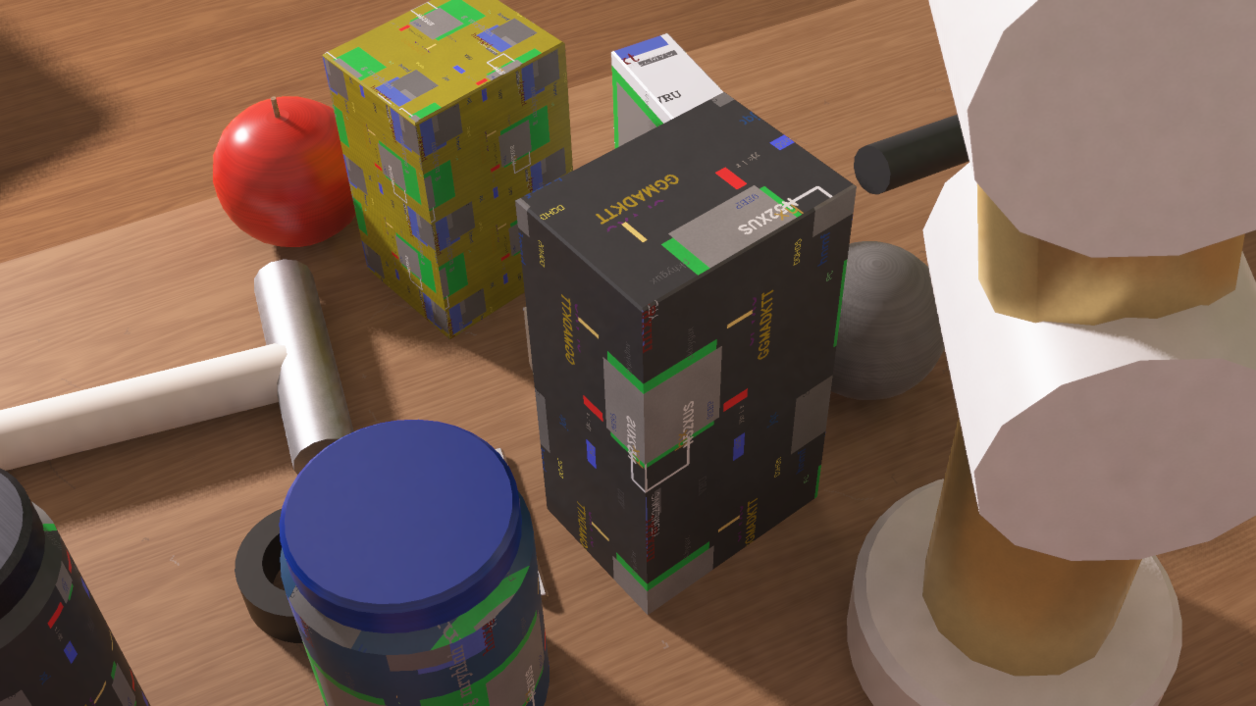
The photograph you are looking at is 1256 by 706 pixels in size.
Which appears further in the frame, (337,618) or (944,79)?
(944,79)

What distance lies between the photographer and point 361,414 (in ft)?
2.034

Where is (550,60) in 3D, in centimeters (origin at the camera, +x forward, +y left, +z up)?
(59.2, 3.2, 12.0)

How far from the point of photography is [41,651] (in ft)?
1.338

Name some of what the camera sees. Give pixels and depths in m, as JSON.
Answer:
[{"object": "box", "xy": [684, 340], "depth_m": 0.451}, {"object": "jar", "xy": [415, 571], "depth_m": 0.432}]

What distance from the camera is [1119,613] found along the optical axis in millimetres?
495

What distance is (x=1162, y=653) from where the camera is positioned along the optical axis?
494mm

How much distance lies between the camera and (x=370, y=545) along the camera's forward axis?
439 millimetres

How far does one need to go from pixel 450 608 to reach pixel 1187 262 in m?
0.228

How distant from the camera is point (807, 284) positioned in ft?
1.572

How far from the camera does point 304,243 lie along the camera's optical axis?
0.673m

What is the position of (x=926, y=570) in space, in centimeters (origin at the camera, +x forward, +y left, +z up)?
(50.7, -10.5, -7.6)

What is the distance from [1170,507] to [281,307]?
38.4 centimetres

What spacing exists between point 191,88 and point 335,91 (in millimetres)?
1555

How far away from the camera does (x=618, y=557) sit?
1.782 feet

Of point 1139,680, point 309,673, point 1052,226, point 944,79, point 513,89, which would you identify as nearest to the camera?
point 1052,226

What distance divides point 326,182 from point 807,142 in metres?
0.245

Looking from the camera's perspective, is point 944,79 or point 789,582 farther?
point 944,79
